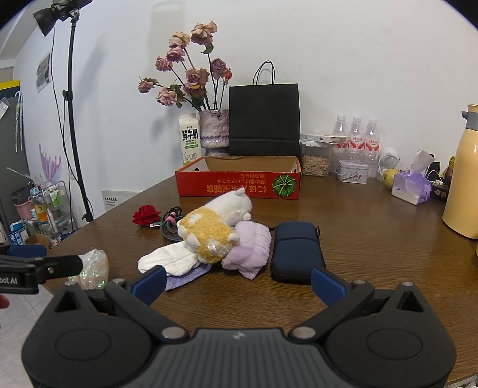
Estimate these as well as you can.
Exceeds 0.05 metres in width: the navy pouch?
Yes.
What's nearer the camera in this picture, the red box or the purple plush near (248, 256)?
The purple plush.
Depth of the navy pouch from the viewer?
0.293 metres.
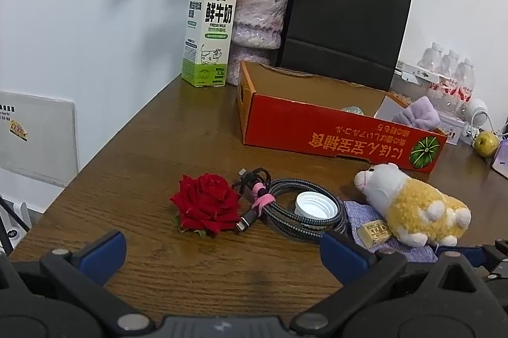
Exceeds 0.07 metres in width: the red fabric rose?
No.
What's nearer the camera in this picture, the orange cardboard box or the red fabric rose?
The red fabric rose.
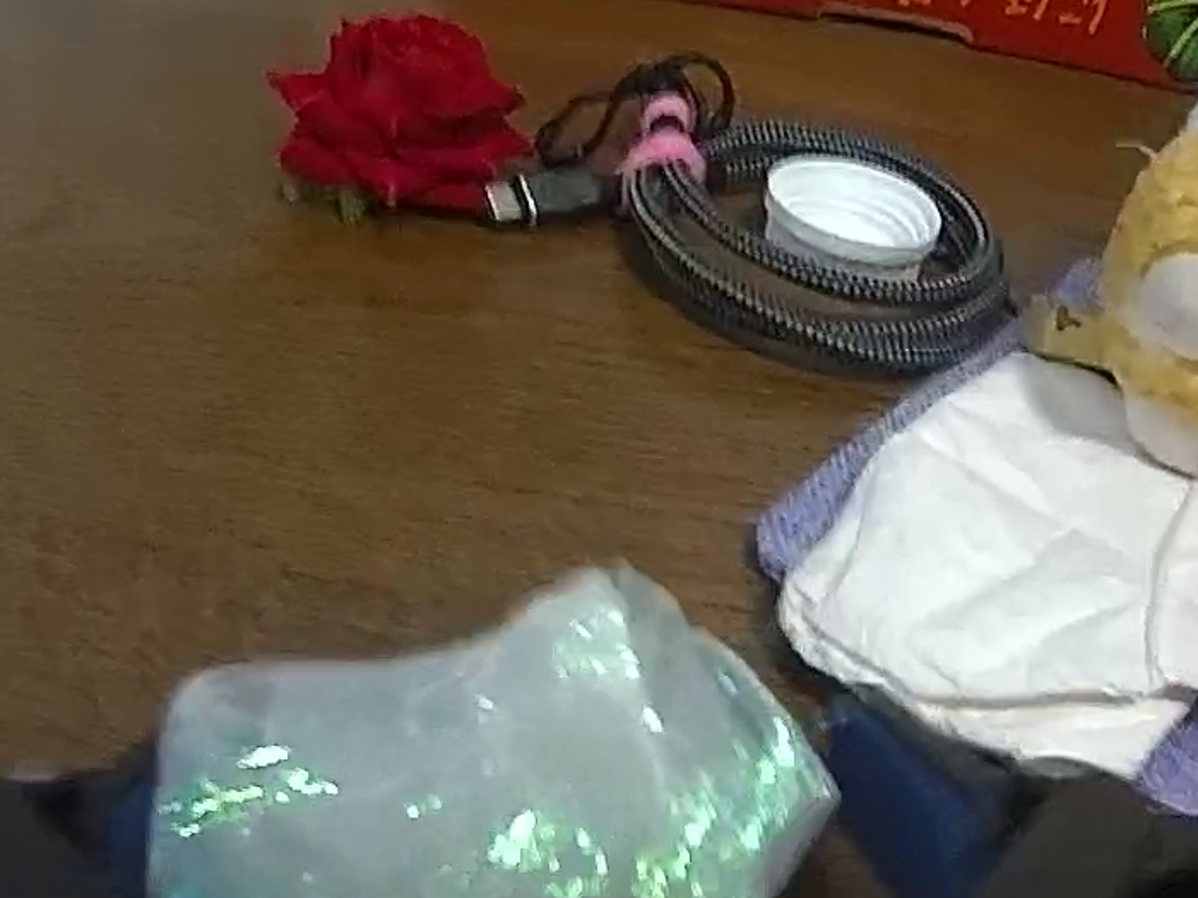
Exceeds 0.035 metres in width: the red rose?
Yes.
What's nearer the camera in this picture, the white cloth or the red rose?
The white cloth.
